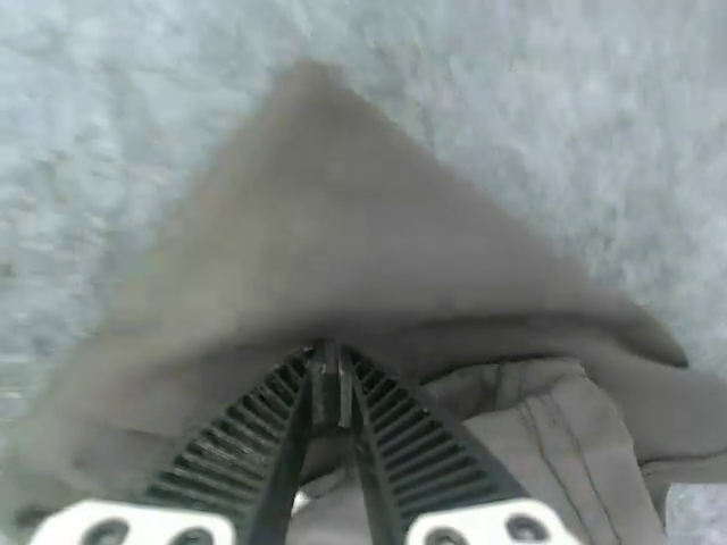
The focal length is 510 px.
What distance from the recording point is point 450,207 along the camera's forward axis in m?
0.148

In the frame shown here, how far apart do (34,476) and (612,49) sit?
211 mm

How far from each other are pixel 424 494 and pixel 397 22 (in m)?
0.111

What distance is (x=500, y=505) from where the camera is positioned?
7.7 cm

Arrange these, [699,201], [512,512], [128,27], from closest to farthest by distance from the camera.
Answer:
[512,512], [128,27], [699,201]

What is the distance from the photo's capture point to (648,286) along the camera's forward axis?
0.159 m

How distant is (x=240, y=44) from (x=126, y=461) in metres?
0.128

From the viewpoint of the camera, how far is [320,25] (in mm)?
131

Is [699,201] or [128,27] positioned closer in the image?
[128,27]

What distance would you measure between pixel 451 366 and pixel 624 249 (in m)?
0.063

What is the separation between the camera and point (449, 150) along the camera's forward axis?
14.2 cm

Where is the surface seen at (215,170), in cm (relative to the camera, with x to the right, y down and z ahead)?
(-4.4, -2.8, 14.1)

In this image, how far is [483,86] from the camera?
13.7cm

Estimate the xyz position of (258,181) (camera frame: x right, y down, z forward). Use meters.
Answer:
(-0.032, -0.026, 0.142)

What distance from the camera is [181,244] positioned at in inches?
5.78

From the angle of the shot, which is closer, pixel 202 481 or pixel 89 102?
pixel 202 481

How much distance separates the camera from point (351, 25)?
0.430 ft

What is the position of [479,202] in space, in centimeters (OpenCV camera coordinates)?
(3.0, -2.0, 14.8)

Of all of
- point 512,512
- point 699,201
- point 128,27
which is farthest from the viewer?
point 699,201

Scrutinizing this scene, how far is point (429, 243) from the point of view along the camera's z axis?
0.492ft

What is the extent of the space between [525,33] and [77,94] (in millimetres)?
117

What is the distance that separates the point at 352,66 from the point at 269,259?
2.22 inches
